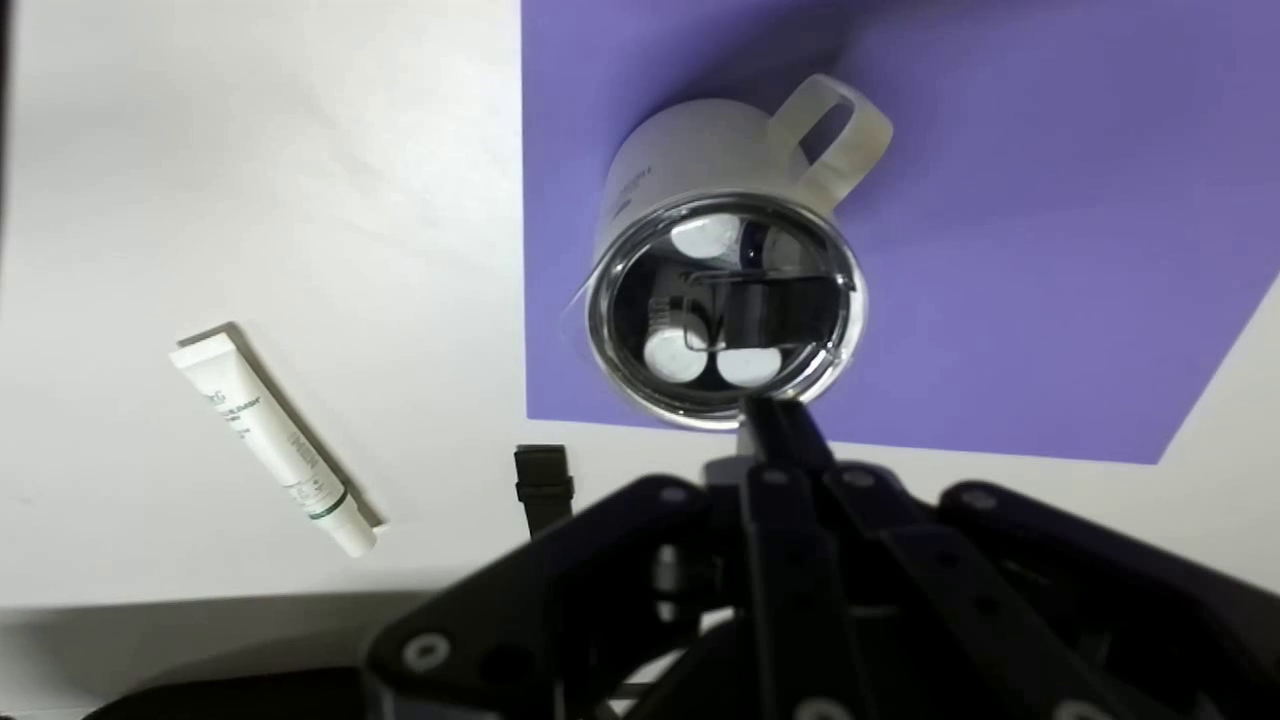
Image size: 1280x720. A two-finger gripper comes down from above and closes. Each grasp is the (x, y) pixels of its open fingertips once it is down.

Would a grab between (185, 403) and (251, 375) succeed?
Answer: No

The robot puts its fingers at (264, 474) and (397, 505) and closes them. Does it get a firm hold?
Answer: Yes

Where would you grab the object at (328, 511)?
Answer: [[251, 470], [342, 423]]

